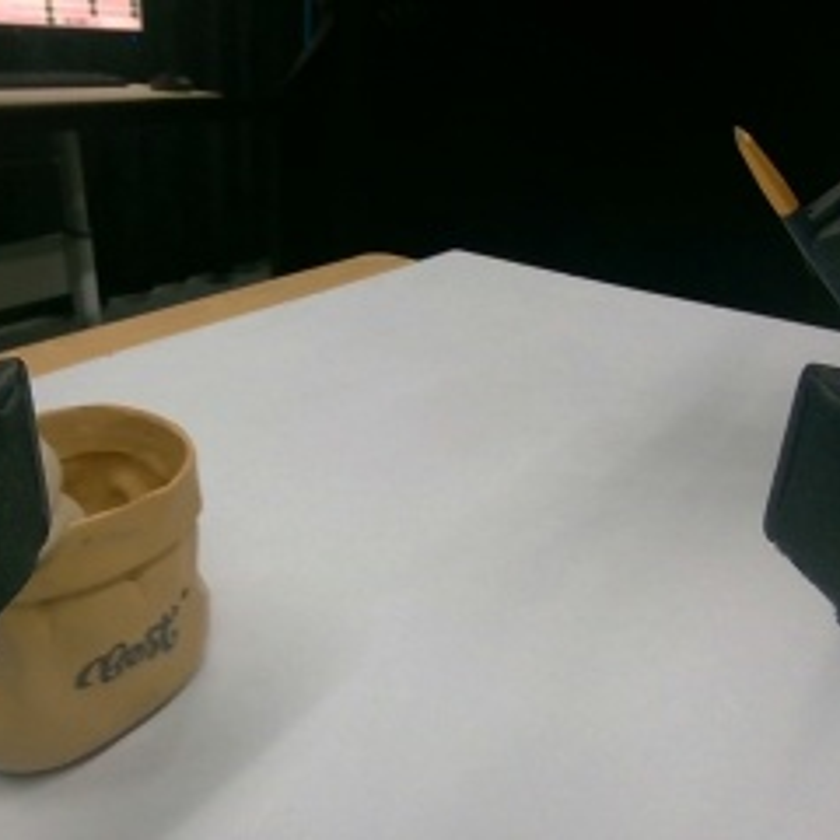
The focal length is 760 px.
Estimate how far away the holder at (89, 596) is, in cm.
21.3
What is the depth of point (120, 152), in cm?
237.4
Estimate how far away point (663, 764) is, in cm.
22.1
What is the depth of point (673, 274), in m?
1.107
